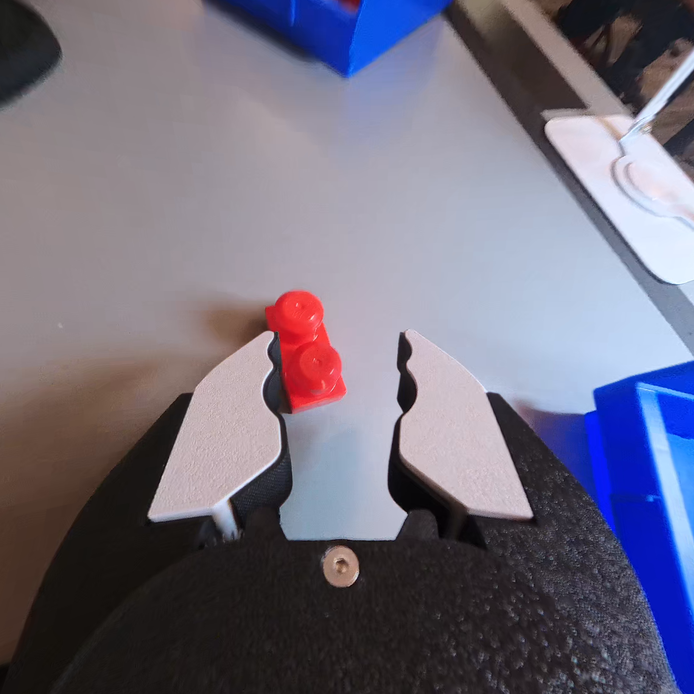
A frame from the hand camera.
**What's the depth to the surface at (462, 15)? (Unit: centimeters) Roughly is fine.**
Somewhere near 42 cm.

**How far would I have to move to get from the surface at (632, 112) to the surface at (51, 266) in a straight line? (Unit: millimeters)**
Roughly 3086 mm in a straight line.

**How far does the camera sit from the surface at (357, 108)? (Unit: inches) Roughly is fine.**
12 in from the camera.

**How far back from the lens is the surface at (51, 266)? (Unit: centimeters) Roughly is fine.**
I'd say 18 cm.

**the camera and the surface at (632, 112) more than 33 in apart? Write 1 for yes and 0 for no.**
1

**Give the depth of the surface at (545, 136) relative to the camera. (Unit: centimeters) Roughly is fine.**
The camera is 35 cm from the surface at (545, 136).

